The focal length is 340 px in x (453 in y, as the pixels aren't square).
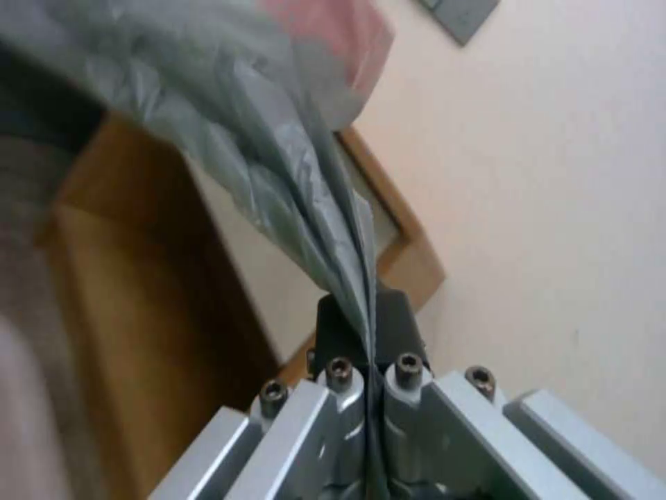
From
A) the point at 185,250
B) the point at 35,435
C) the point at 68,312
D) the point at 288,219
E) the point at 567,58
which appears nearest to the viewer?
the point at 288,219

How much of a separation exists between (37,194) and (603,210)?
2.968ft

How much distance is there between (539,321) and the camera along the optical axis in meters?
0.528

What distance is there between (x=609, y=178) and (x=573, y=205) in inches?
2.25

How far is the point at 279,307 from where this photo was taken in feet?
1.081

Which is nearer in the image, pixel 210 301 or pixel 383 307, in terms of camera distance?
pixel 383 307

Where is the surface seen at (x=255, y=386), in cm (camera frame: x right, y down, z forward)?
(-14.5, 18.7, 63.1)

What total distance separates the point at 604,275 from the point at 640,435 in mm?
171

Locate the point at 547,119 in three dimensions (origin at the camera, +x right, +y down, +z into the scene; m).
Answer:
(0.355, -0.166, 0.554)

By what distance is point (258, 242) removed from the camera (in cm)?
34.5

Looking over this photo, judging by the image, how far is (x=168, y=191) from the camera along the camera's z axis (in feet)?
1.972

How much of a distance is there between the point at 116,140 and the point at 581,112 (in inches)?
28.28

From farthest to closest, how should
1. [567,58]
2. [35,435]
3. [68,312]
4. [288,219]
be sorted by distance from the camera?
[567,58] > [68,312] > [35,435] > [288,219]

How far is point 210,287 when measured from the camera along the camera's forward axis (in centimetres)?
69.6

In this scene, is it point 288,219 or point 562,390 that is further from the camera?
point 562,390

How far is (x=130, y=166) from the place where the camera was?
0.525m

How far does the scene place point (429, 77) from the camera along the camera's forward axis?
2.079ft

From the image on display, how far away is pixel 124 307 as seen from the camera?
49.1 centimetres

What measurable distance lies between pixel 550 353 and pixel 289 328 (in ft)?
1.406

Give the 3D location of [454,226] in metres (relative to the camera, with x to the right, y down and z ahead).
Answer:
(0.210, -0.035, 0.588)

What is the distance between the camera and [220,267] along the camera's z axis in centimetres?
73.3

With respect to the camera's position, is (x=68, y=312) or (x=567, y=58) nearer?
(x=68, y=312)

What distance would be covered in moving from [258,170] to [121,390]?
1.358 feet
